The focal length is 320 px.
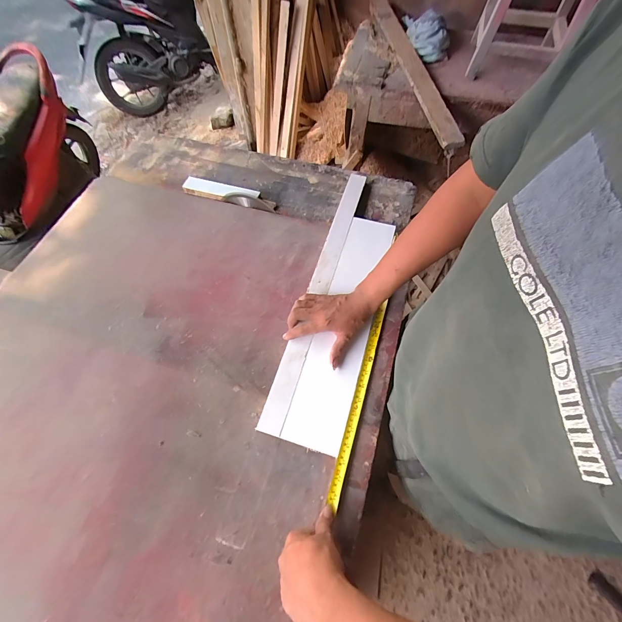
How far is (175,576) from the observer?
1.506ft

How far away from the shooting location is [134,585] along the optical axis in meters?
0.453

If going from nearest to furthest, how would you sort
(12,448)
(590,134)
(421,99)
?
(590,134) → (12,448) → (421,99)

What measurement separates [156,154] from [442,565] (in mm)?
1679

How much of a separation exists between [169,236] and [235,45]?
165.8 cm

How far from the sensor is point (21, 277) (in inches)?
28.85

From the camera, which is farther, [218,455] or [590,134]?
[218,455]

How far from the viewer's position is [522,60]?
1.213m

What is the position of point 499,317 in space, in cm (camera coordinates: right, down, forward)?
(14.8, 0.5, 25.1)

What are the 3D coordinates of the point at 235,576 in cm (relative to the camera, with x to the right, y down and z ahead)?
(-10.8, 38.1, 45.8)

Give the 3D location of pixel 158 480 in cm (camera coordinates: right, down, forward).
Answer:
(-24.7, 27.5, 51.7)

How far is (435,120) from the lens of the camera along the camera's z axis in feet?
3.661

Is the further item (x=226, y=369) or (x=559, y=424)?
(x=226, y=369)

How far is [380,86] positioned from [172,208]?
37.39 inches

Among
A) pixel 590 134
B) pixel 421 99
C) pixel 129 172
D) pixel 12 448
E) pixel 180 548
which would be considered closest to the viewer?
pixel 590 134

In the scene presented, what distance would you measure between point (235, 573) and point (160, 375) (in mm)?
339

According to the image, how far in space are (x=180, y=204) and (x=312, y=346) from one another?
0.519 metres

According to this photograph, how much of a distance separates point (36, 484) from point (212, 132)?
8.390 feet

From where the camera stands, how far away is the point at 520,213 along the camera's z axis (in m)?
0.225

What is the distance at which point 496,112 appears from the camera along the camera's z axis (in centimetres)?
123.5

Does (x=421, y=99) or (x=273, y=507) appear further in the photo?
(x=421, y=99)

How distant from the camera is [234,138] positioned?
232.7cm

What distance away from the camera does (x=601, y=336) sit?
7.08 inches
